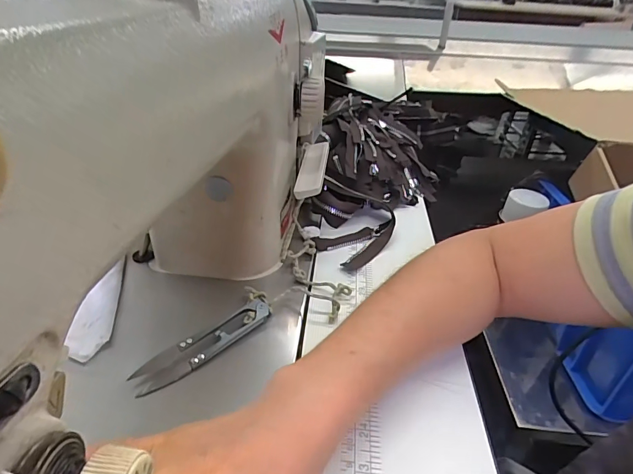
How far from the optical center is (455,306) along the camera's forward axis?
27.8 centimetres

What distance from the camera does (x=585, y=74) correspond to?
1.001 meters

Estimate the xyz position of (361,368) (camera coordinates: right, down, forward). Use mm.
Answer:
(25, 72, 226)

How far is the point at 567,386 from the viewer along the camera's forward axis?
58.5 centimetres

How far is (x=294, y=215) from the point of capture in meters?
0.416

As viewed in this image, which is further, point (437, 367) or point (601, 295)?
point (437, 367)

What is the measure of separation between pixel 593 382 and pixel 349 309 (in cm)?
44.9

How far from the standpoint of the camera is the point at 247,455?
191 mm

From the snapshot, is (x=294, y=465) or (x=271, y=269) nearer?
(x=294, y=465)

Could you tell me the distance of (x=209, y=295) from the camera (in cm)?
34.5

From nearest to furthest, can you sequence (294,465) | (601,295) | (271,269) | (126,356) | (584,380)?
(294,465) < (601,295) < (126,356) < (271,269) < (584,380)

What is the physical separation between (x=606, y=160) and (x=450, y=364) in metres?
0.495

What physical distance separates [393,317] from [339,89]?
609 mm

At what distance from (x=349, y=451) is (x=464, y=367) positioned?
0.347 feet

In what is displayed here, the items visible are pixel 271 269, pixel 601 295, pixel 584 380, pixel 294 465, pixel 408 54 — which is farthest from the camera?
pixel 408 54

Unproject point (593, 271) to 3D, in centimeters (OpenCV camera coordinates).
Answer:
(16.8, 2.1, 25.0)

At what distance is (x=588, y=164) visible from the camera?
61.3 cm

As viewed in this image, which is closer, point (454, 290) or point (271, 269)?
point (454, 290)

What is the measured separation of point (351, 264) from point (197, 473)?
22.6 centimetres

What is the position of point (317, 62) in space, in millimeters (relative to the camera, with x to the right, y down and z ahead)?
(1, -209, 491)

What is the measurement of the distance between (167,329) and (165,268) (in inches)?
2.93

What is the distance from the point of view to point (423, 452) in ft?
0.786

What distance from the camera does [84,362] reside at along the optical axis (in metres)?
0.277
